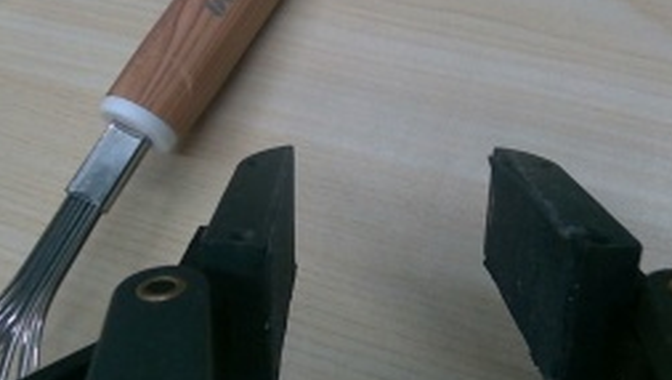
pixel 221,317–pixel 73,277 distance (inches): 3.6
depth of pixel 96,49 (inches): 7.0
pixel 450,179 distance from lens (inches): 5.5
